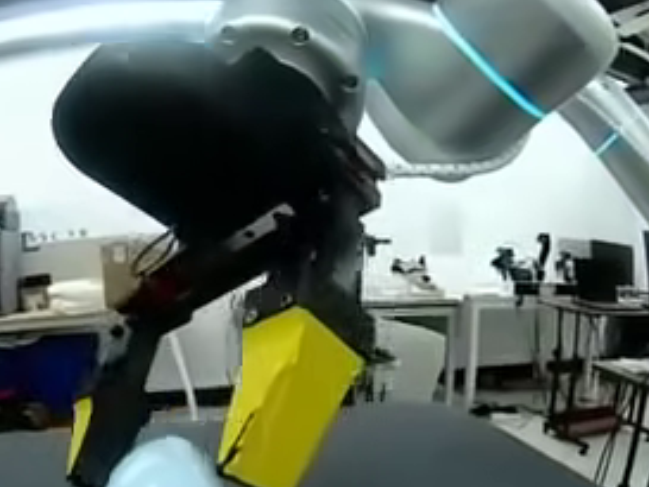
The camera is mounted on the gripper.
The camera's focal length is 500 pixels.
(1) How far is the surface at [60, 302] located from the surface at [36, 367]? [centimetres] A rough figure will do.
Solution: Approximately 42 cm.
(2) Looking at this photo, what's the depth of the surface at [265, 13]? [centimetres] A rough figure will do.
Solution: Approximately 24 cm.
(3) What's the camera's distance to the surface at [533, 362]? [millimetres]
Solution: Approximately 3666 mm.
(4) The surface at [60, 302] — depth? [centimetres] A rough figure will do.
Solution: Approximately 226 cm.
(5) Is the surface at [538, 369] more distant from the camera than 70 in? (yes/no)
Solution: Yes.
